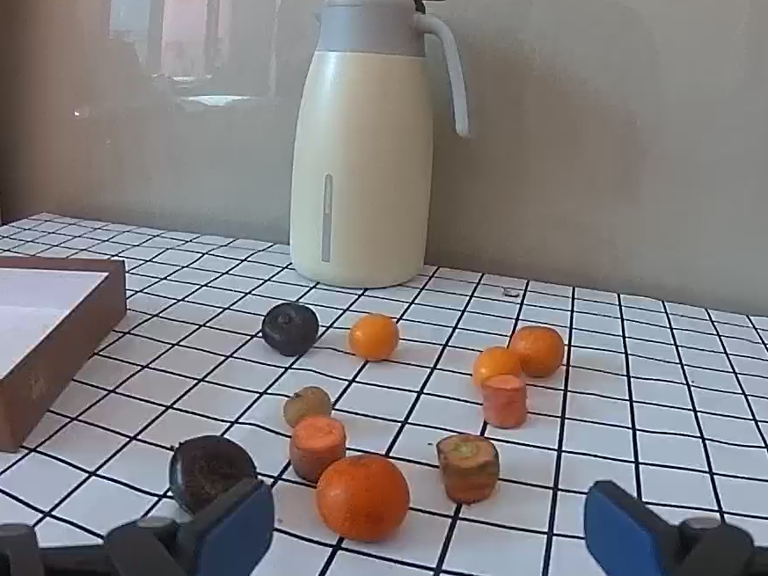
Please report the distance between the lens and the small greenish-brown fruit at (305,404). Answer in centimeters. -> 36.8 cm
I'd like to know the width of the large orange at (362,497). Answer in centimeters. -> 4.4 cm
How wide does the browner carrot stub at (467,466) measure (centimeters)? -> 3.0 cm
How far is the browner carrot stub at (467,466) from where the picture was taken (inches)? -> 12.6 in
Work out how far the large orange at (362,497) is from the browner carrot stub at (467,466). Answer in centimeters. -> 6.2 cm
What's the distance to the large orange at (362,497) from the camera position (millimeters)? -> 282 mm
